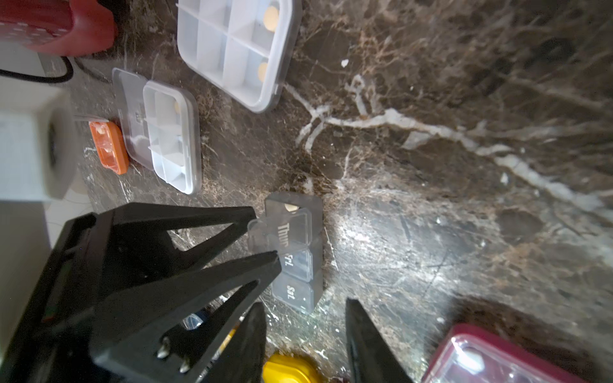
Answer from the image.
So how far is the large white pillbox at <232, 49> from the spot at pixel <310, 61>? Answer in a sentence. The large white pillbox at <232, 49> and the spot at pixel <310, 61> sit about 5.0 cm from each other.
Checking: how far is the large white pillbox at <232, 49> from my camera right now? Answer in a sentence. The distance between the lens and the large white pillbox at <232, 49> is 13.5 cm.
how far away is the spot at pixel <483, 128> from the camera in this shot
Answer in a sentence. The spot at pixel <483, 128> is at a depth of 9.7 cm.
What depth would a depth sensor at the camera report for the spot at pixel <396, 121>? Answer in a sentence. The camera is separated from the spot at pixel <396, 121> by 11.5 cm.
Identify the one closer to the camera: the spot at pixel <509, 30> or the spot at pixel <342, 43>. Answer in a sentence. Of the spot at pixel <509, 30> and the spot at pixel <342, 43>, the one in front from the camera's view is the spot at pixel <509, 30>.
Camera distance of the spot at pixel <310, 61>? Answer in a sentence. The camera is separated from the spot at pixel <310, 61> by 13.0 cm.
